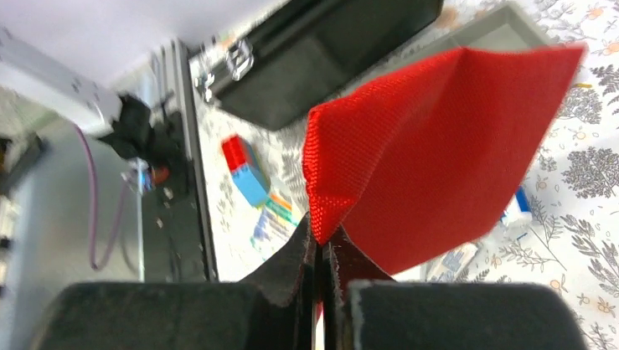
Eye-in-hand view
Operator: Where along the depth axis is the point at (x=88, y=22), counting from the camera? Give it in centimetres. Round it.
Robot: It's roughly 76 cm from the lens.
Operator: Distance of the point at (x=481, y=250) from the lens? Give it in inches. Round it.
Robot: About 16 in.
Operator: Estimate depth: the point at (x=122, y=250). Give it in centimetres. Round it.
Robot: 65 cm or so.
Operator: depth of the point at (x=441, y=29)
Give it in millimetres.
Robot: Somewhere near 530 mm.
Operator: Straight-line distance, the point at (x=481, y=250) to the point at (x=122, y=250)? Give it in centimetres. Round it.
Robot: My estimate is 58 cm.
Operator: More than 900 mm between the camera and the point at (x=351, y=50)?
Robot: No
